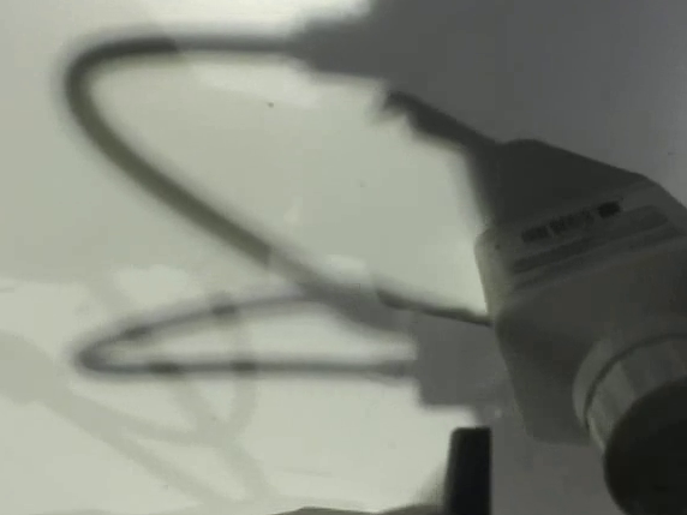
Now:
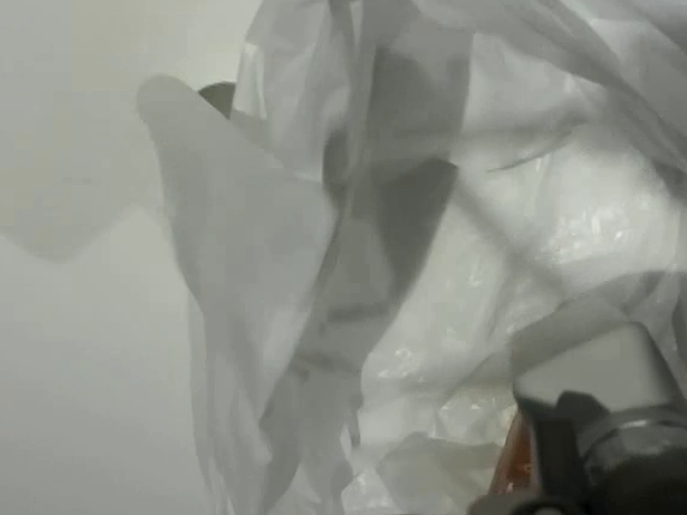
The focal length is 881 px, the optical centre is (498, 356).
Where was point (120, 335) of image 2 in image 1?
out of view
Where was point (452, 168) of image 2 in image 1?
out of view
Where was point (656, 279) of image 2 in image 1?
out of view
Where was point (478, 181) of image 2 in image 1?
out of view
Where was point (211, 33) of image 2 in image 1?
out of view
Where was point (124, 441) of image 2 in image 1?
out of view
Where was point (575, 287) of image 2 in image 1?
out of view
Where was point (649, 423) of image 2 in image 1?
moved
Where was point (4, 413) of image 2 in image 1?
out of view
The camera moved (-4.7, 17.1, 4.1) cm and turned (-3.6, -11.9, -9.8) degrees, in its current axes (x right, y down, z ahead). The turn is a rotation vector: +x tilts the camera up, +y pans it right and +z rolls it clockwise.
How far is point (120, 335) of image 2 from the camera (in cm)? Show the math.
Same point in image 1: out of view, so can't triangulate
Depth by eye ~ 37.2 cm
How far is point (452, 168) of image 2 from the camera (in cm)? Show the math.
Same point in image 1: out of view, so can't triangulate
Depth by eye ~ 30.7 cm
